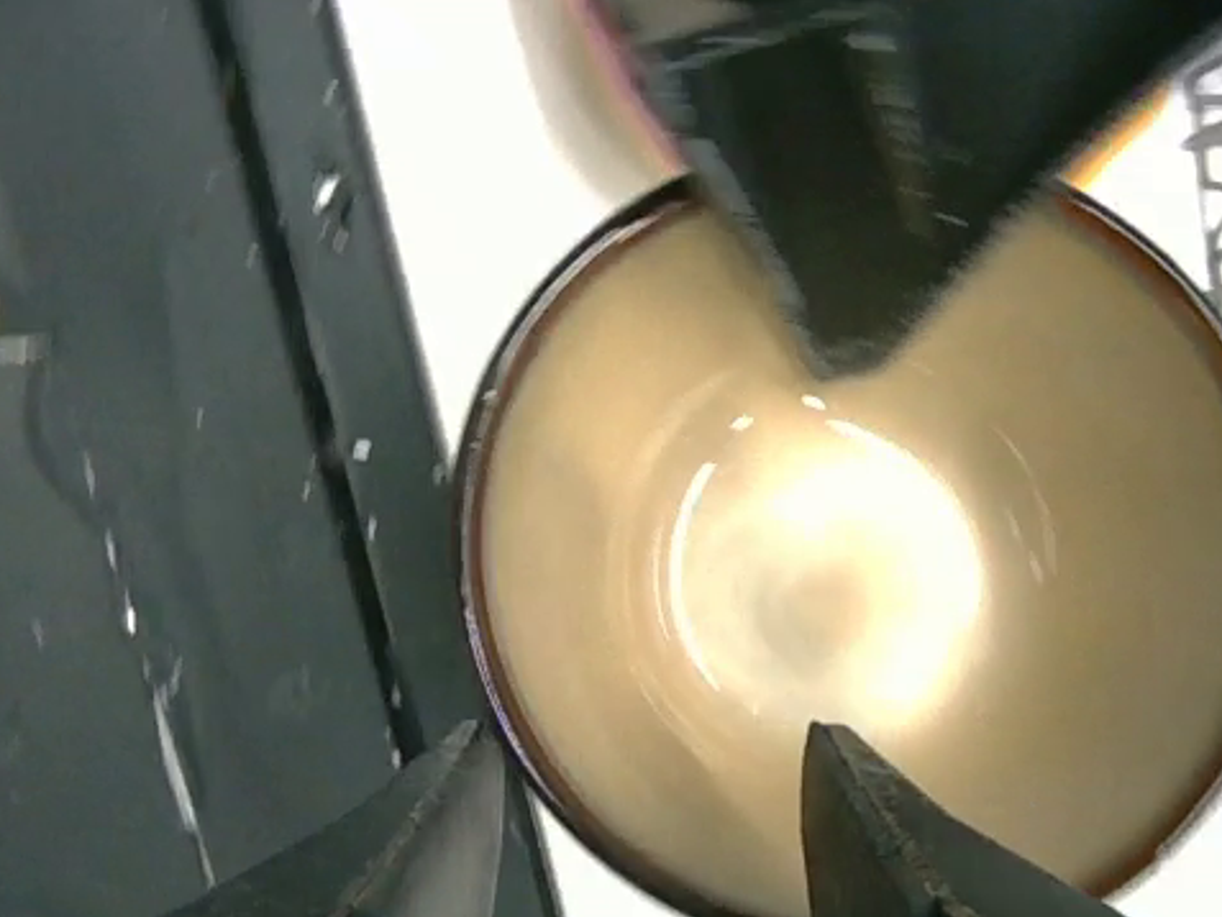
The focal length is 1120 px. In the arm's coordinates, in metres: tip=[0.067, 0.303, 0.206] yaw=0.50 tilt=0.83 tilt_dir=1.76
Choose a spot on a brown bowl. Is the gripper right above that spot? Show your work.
Brown bowl: pixel (949, 551)
Where the gripper would land: (619, 715)
Offset right in the picture ≈ 0.058 m
Offset up in the picture ≈ 0.023 m
Picture right, in the arm's axes = (cos(yaw), sin(yaw)) = (cos(0.50), sin(0.50)) = (0.878, 0.479)
Picture up, in the arm's axes = (-sin(yaw), cos(yaw)) = (-0.479, 0.878)
Move = offset right * picture right + offset up * picture up = 0.058 * (0.878, 0.479) + 0.023 * (-0.479, 0.878) = (0.040, 0.048) m
Target = tip + move = (0.067, 0.303) + (0.040, 0.048) = (0.107, 0.351) m
Length of the move = sqrt(0.040^2 + 0.048^2) = 0.062 m
Lined up (within 0.02 m)? 0.062 >= 0.02, so no
